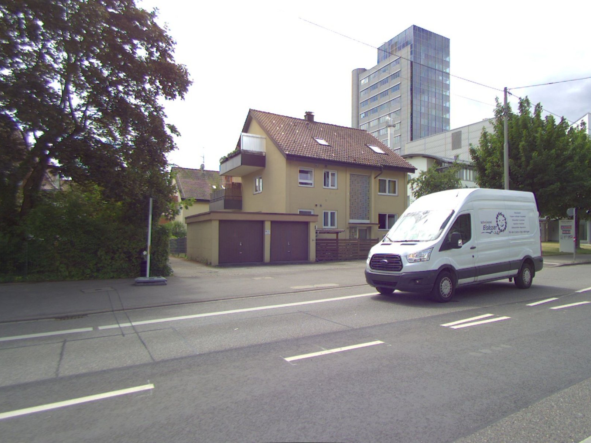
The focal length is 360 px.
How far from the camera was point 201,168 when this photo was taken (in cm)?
5301

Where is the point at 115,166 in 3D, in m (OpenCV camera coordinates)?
(-5.24, -1.55, 10.76)

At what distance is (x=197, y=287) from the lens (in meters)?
10.6

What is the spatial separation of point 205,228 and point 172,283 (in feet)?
25.2

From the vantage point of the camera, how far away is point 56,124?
906cm

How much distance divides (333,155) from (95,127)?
14.8m

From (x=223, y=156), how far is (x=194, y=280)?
18058 mm

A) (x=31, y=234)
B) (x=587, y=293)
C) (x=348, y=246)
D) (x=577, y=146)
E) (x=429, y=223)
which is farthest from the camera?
(x=577, y=146)

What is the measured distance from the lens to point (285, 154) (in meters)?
23.3

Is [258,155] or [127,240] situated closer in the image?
[127,240]

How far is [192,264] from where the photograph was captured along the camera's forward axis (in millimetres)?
18002

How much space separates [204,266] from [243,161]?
11.2 meters

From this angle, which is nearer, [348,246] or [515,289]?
[515,289]

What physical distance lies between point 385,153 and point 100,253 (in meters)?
23.2

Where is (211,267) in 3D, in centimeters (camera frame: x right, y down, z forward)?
(-373, 197, 1619)

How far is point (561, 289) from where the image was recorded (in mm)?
9157

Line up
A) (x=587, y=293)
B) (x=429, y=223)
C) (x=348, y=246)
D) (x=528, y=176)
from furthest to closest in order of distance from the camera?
(x=528, y=176)
(x=348, y=246)
(x=429, y=223)
(x=587, y=293)

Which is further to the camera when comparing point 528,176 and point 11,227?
point 528,176

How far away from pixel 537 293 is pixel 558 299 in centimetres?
87

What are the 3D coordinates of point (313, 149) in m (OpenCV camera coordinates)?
(1.22, -4.80, 25.19)

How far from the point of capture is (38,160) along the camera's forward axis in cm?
1179

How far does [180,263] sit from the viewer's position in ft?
60.0

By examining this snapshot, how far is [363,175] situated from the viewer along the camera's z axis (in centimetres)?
2715
